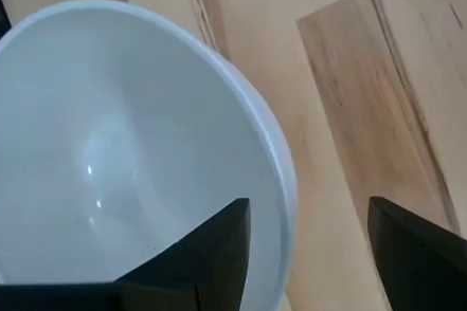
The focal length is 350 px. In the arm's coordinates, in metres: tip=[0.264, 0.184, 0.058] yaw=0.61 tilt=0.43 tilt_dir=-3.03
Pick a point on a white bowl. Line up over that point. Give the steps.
White bowl: pixel (124, 135)
Going straight down, the gripper lands at: (351, 170)
Gap right in the picture ~ -0.105 m
Gap up in the picture ~ 0.016 m
Picture right, in the arm's axes = (cos(yaw), sin(yaw)) = (cos(0.61), sin(0.61)) = (0.820, 0.573)
Picture up, in the arm's axes = (-sin(yaw), cos(yaw)) = (-0.573, 0.820)
Move = gap right * picture right + gap up * picture up = -0.105 * (0.820, 0.573) + 0.016 * (-0.573, 0.820) = (-0.095, -0.047) m
Goal = tip + move = (0.264, 0.184) + (-0.095, -0.047) = (0.169, 0.137) m
Distance to move = sqrt((-0.095)**2 + (-0.047)**2) = 0.106 m
Already lined up (within 0.02 m)? 0.106 >= 0.02, so no
